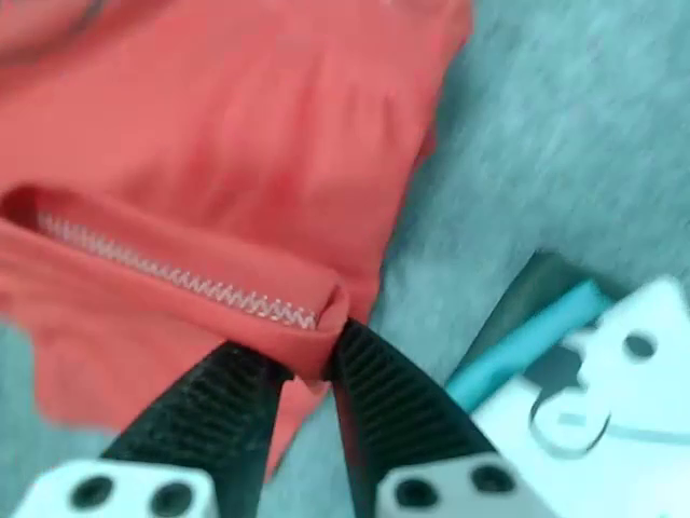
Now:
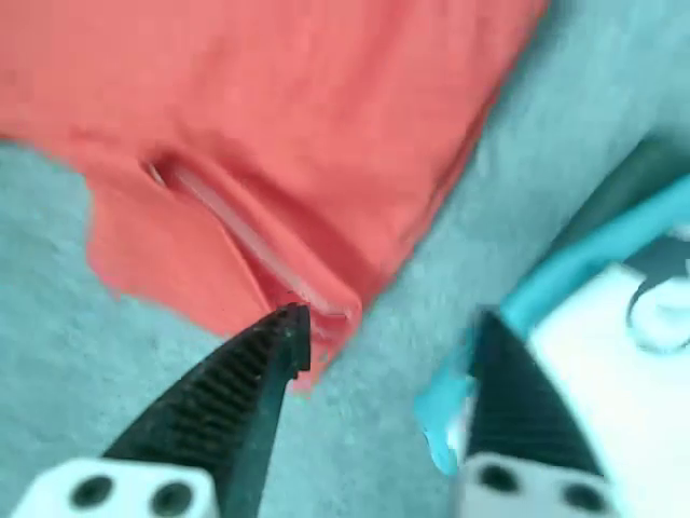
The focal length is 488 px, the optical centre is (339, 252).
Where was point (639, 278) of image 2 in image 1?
[536, 390]
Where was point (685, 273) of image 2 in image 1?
[577, 384]
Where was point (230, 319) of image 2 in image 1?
hidden
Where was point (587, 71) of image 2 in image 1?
[475, 201]
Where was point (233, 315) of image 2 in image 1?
hidden
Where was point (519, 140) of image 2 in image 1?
[424, 262]
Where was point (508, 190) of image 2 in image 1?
[422, 306]
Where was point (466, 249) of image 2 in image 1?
hidden
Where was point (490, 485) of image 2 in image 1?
on the gripper
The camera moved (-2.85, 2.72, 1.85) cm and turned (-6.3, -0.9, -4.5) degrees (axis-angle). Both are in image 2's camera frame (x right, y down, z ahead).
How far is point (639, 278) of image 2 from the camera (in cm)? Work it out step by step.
In image 1: (536, 390)
Lens distortion: small
Corrected for the turn = (536, 390) rotated by (6.3, 0.9, 4.5) degrees = (531, 349)
Shift in x = 531 − 639 = -108 px
Pixels from centre = 531 − 339 = 192 px
Depth = (focal length × move right − pixels from centre × move ahead) ÷ shift = (488 × (-2.85) − 192 × 1.85) ÷ (-108) = (-1390.8 − 355.2) ÷ (-108) = -1746 ÷ (-108) = 16.2 cm
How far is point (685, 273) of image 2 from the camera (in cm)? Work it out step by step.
In image 1: (577, 384)
Lens distortion: small
Corrected for the turn = (577, 384) rotated by (6.3, 0.9, 4.5) degrees = (572, 347)
Shift in x = 572 − 685 = -113 px
Pixels from centre = 572 − 339 = 233 px
Depth = (focal length × move right − pixels from centre × move ahead) ÷ shift = (488 × (-2.85) − 233 × 1.85) ÷ (-113) = (-1390.8 − 431.05) ÷ (-113) = -1821.85 ÷ (-113) = 16.1 cm
